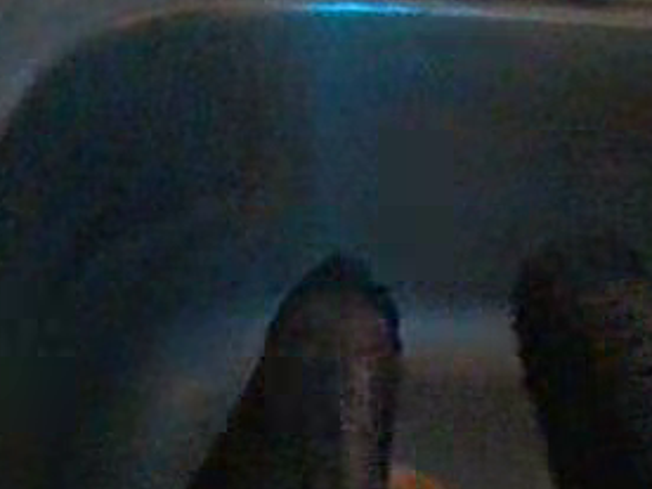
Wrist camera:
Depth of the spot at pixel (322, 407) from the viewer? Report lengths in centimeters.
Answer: The spot at pixel (322, 407) sits about 7.3 cm away.
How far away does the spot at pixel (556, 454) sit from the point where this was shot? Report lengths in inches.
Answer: About 3.1 in from the camera.
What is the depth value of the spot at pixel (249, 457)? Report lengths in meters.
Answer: Its depth is about 0.069 m.
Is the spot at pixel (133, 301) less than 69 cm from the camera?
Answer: Yes
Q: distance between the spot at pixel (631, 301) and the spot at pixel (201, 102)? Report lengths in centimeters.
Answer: Roughly 30.8 cm in a straight line.
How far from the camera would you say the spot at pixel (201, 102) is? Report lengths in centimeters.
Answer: 37.4 cm from the camera.
